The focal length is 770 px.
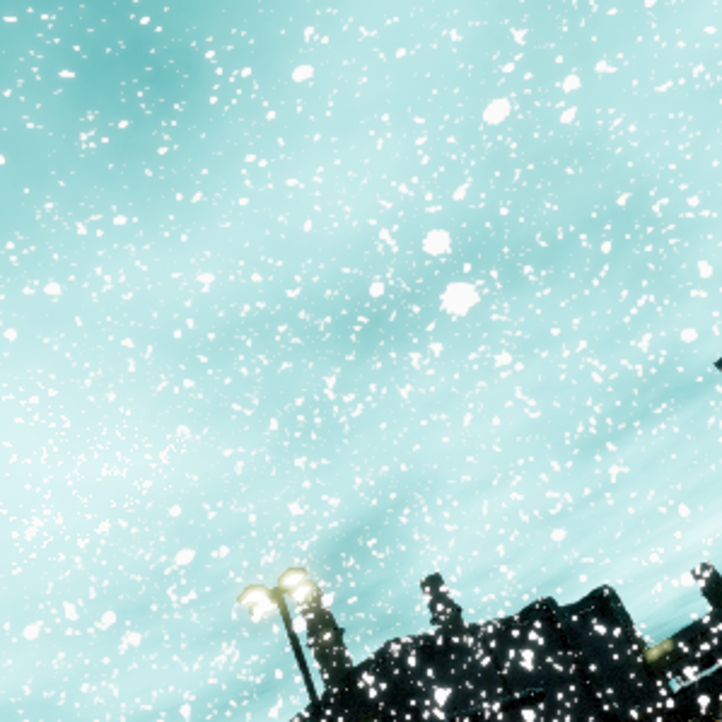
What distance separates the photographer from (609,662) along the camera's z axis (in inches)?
2741

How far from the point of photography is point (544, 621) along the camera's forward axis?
68.3 meters

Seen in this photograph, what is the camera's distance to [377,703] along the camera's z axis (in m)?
57.4

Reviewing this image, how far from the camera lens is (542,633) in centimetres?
6703

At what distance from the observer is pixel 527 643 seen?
214ft
